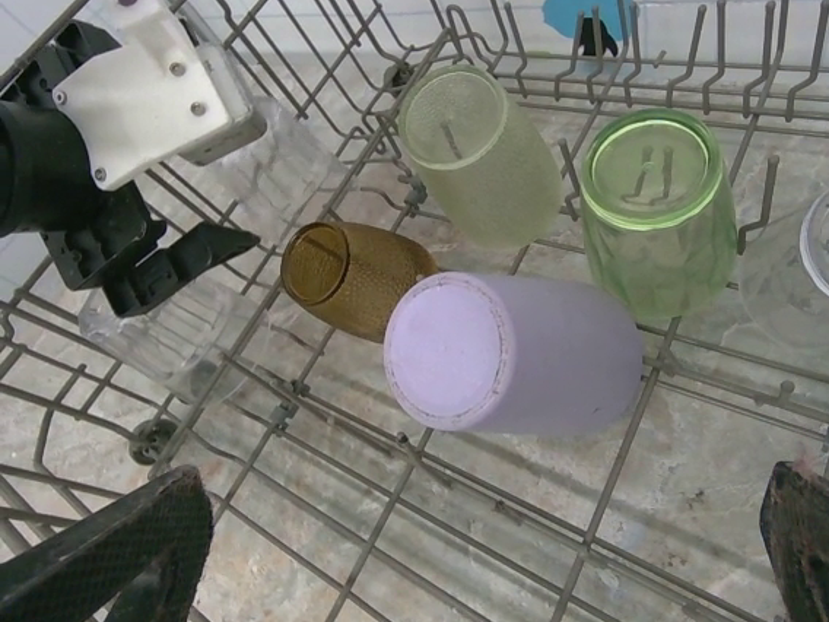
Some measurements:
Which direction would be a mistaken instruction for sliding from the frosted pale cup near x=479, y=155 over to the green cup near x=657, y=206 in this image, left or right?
Left.
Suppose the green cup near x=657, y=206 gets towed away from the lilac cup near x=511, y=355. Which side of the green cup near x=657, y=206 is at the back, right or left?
Left.
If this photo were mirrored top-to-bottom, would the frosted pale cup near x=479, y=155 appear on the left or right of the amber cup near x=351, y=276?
Right.
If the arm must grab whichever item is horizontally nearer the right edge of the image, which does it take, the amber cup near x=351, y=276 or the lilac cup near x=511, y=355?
The lilac cup.
